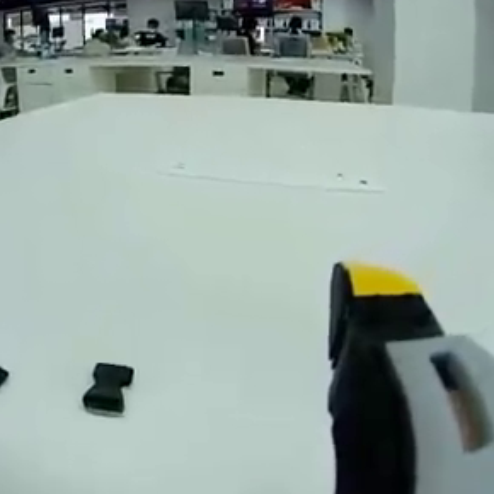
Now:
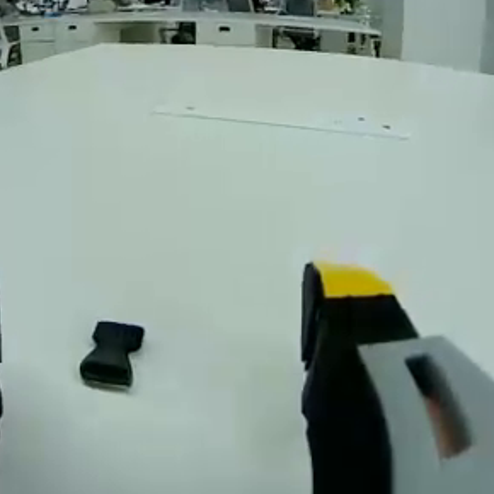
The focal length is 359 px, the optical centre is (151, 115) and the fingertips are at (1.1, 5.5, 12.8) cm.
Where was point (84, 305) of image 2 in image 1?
[81, 347]
